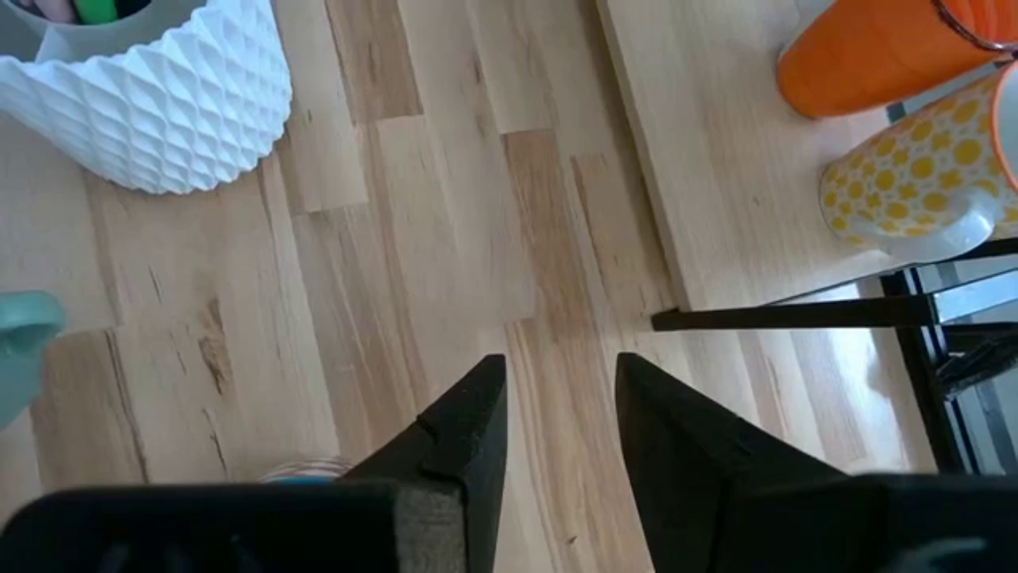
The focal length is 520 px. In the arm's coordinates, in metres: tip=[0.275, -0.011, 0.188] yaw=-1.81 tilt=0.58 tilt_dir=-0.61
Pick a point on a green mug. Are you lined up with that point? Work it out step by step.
Green mug: pixel (29, 309)
Going straight down, the gripper lands at: (456, 379)
Gap right in the picture ≈ -0.171 m
Gap up in the picture ≈ 0.024 m
Picture right, in the arm's axes = (cos(yaw), sin(yaw)) = (cos(-1.81), sin(-1.81)) = (-0.237, -0.972)
Picture up, in the arm's axes = (-sin(yaw), cos(yaw)) = (0.972, -0.237)
Move = gap right · picture right + gap up · picture up = -0.171 · (-0.237, -0.972) + 0.024 · (0.972, -0.237) = (0.064, 0.161) m
Target = tip + move = (0.275, -0.011) + (0.064, 0.161) = (0.339, 0.150) m
Length of the move = √(0.064² + 0.161²) = 0.173 m
Lined up (within 0.02 m)? 0.173 ≥ 0.02, so no
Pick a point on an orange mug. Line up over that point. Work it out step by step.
Orange mug: pixel (882, 48)
Going straight down, the gripper lands at: (456, 379)
Gap right in the picture ≈ 0.201 m
Gap up in the picture ≈ 0.168 m
Picture right, in the arm's axes = (cos(yaw), sin(yaw)) = (cos(-1.81), sin(-1.81)) = (-0.237, -0.972)
Picture up, in the arm's axes = (-sin(yaw), cos(yaw)) = (0.972, -0.237)
Move = gap right · picture right + gap up · picture up = 0.201 · (-0.237, -0.972) + 0.168 · (0.972, -0.237) = (0.116, -0.235) m
Target = tip + move = (0.275, -0.011) + (0.116, -0.235) = (0.391, -0.246) m
Length of the move = √(0.116² + (-0.235)²) = 0.262 m
Lined up to begin with (within 0.02 m)? 0.262 ≥ 0.02, so no
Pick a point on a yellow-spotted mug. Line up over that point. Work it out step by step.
Yellow-spotted mug: pixel (920, 190)
Going straight down, the gripper lands at: (456, 379)
Gap right in the picture ≈ 0.228 m
Gap up in the picture ≈ 0.098 m
Picture right, in the arm's axes = (cos(yaw), sin(yaw)) = (cos(-1.81), sin(-1.81)) = (-0.237, -0.972)
Picture up, in the arm's axes = (-sin(yaw), cos(yaw)) = (0.972, -0.237)
Move = gap right · picture right + gap up · picture up = 0.228 · (-0.237, -0.972) + 0.098 · (0.972, -0.237) = (0.041, -0.245) m
Target = tip + move = (0.275, -0.011) + (0.041, -0.245) = (0.316, -0.256) m
Length of the move = √(0.041² + (-0.245)²) = 0.248 m
Lined up to begin with (within 0.02 m)? 0.248 ≥ 0.02, so no
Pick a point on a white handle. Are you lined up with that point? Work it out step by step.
White handle: pixel (934, 247)
Going straight down, the gripper lands at: (456, 379)
Gap right in the picture ≈ 0.256 m
Gap up in the picture ≈ 0.074 m
Picture right, in the arm's axes = (cos(yaw), sin(yaw)) = (cos(-1.81), sin(-1.81)) = (-0.237, -0.972)
Picture up, in the arm's axes = (-sin(yaw), cos(yaw)) = (0.972, -0.237)
Move = gap right · picture right + gap up · picture up = 0.256 · (-0.237, -0.972) + 0.074 · (0.972, -0.237) = (0.011, -0.266) m
Target = tip + move = (0.275, -0.011) + (0.011, -0.266) = (0.286, -0.277) m
Length of the move = √(0.011² + (-0.266)²) = 0.266 m
Lined up (within 0.02 m)? 0.266 ≥ 0.02, so no
